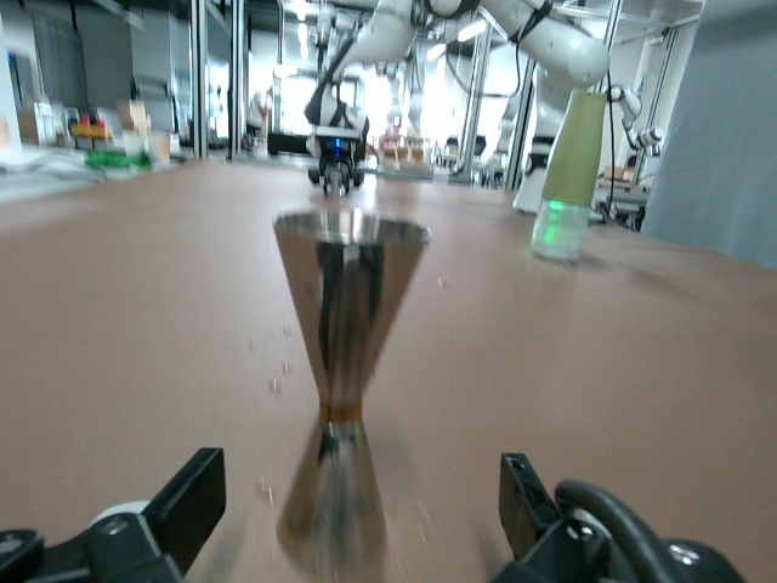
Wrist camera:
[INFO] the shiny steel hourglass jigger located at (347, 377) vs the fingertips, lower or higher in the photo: higher
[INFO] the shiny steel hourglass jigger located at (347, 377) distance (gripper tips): 4.2 centimetres
